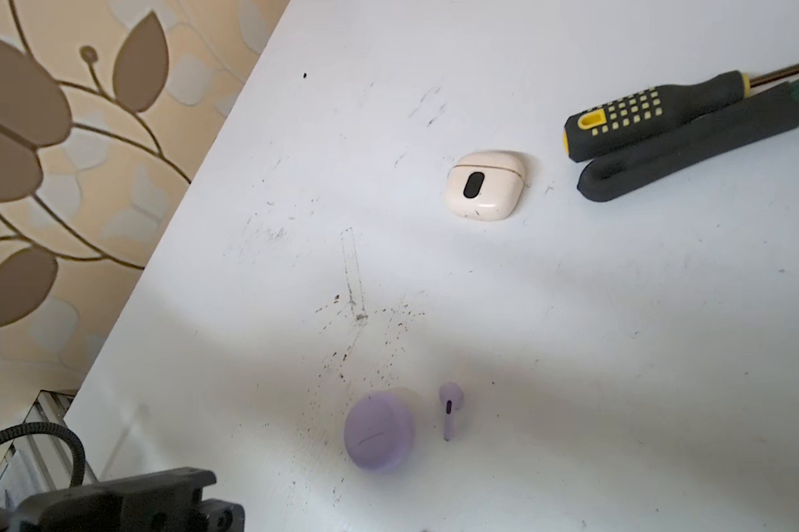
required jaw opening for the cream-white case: 51mm.
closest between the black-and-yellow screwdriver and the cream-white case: The black-and-yellow screwdriver.
